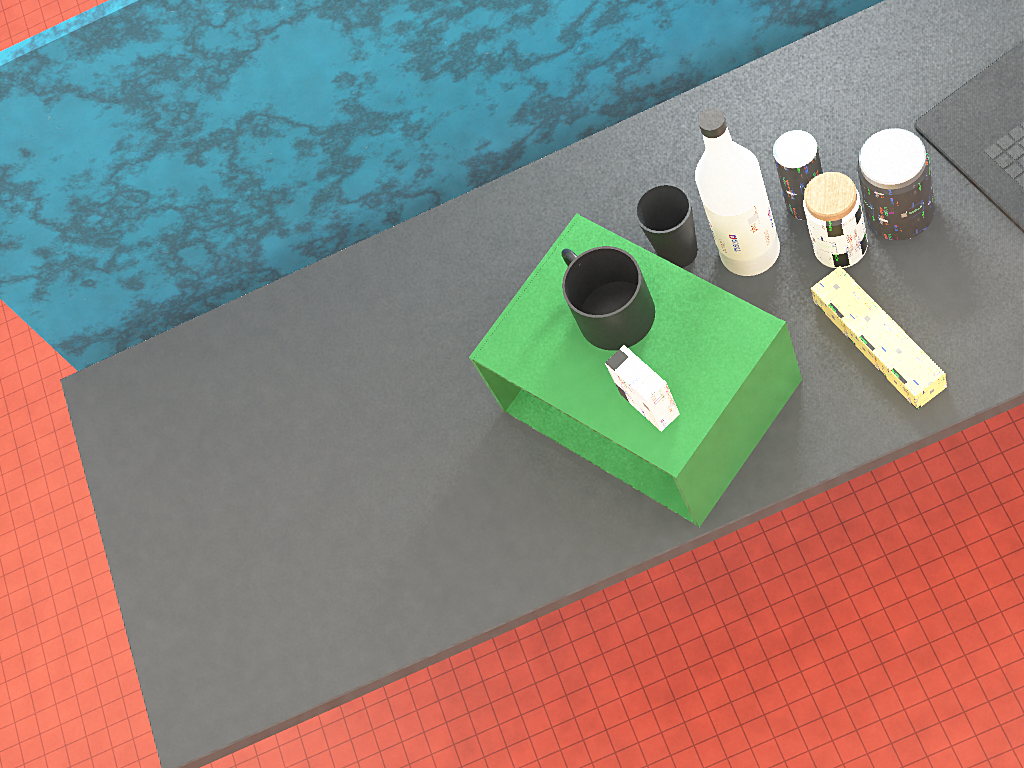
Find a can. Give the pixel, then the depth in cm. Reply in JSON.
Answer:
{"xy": [796, 168], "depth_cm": 222.6}

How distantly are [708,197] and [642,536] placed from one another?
1.342ft

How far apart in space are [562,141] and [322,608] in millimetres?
757

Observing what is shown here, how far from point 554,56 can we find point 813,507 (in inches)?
41.96

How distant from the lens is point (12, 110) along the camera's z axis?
2187 mm

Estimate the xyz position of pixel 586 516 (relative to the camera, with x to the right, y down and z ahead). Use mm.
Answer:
(90, 160, 2244)

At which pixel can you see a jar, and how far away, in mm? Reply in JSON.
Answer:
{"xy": [896, 184], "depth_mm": 2177}

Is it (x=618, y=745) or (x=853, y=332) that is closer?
(x=853, y=332)

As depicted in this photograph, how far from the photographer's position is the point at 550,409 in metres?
2.311

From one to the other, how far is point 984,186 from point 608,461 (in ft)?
1.881

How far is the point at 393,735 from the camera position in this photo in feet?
10.431

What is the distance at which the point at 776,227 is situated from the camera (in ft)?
7.698

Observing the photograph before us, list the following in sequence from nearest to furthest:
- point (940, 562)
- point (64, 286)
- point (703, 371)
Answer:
point (703, 371)
point (64, 286)
point (940, 562)

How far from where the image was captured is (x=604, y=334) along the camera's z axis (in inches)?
83.39

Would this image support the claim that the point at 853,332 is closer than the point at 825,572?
Yes

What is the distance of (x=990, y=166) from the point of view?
2292mm

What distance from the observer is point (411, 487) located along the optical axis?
7.617ft

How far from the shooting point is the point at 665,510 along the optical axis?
2.221 metres

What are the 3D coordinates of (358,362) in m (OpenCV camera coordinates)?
(-0.200, -0.028, 2.420)
